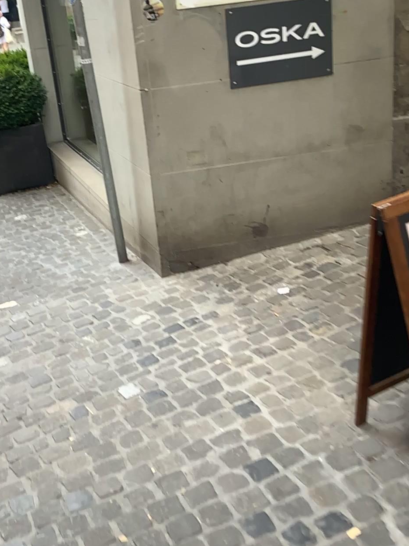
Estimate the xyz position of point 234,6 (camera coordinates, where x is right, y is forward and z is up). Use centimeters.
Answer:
(15, 348, 135)

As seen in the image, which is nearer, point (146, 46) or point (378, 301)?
point (378, 301)

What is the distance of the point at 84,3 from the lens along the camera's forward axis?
409cm

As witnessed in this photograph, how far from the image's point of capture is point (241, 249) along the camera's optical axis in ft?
13.2

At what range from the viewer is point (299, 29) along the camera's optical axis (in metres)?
3.59

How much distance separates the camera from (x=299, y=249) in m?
3.98

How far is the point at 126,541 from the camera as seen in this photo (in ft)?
6.92

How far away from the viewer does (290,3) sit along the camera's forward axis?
353 cm

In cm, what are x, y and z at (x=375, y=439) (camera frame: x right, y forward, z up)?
(56, 238, -54)

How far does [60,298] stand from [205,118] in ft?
4.18

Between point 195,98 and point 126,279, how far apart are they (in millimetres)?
1102

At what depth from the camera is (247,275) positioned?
12.4 ft

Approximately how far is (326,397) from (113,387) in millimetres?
878

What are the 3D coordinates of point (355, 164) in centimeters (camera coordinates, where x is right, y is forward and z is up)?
(85, 395, 61)

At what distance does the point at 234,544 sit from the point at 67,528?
525 mm

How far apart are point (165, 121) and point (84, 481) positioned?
198cm

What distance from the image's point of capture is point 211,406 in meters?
2.71

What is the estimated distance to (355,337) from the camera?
9.98 feet

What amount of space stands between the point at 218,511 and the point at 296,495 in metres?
0.24
